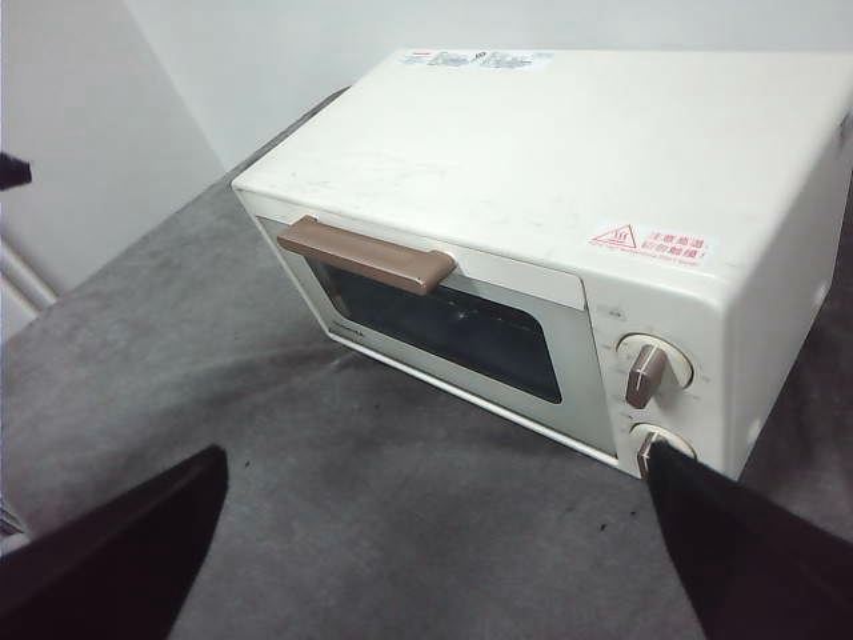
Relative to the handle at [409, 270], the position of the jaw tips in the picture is lower.
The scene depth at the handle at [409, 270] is 13.2 inches.
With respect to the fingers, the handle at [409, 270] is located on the left.
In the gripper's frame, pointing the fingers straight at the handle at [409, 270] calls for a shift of 0.6 inches to the left and 1.0 inches down.
